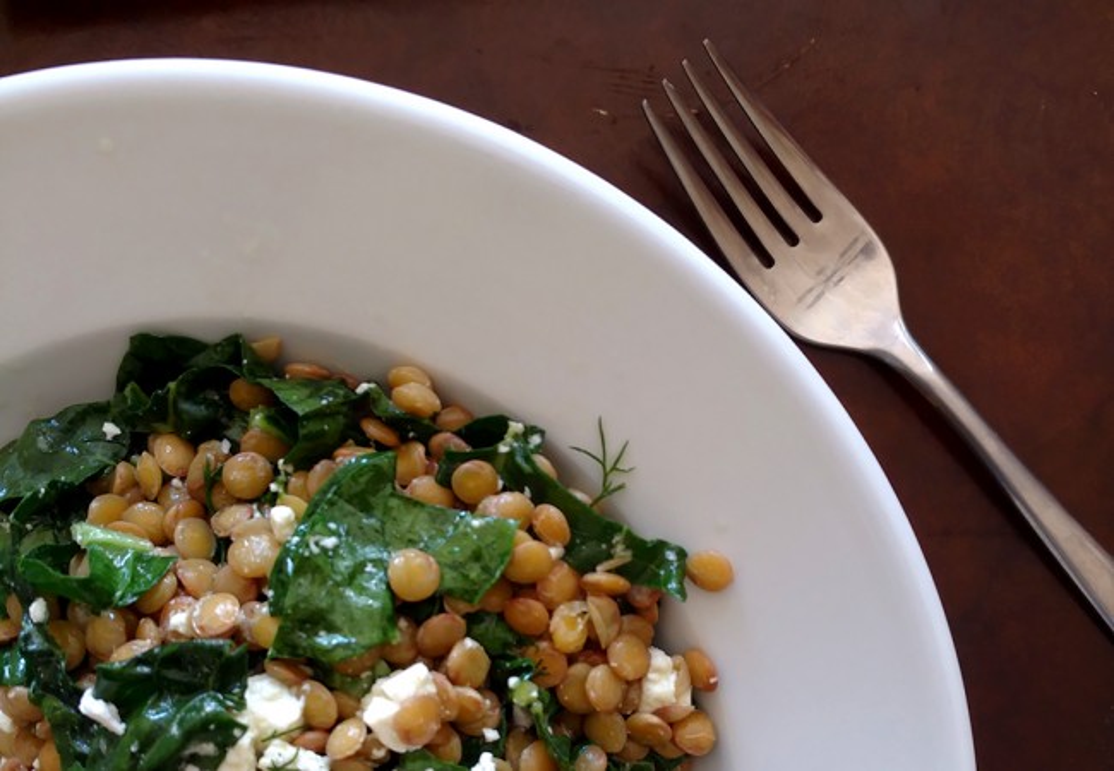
Q1. How wide is the crumbled feta cheese at pixel (393,701) from the gripper's point of view? Tell me briefly.
A1. Around 0.5 inches across.

Q2. Estimate how far the crumbled feta cheese at pixel (393,701) lies from the fork tine at pixel (710,209) in the physical scene. Tell me briefly.
A2. About 4.1 inches.

Q3. Measure longest side of the dark green leaf at pixel (578,514). Tell me briefly.
A3. Somewhere around 1.7 inches.

Q4. How much distance separates the camera from the herb sprig at pixel (607,466)? Answer in a sentence.
A4. It's roughly 11.4 inches from the lens.

Q5. Any idea how wide the herb sprig at pixel (607,466) is? Tell me briefly.
A5. Just about 0.4 inches.

Q6. I need the width of the spinach leaf at pixel (360,554). Answer in a sentence.
A6. It's about 1.1 inches across.

Q7. What is the real-world size of the fork tine at pixel (710,209) at its longest? Tell me briefly.
A7. Roughly 1.6 inches.

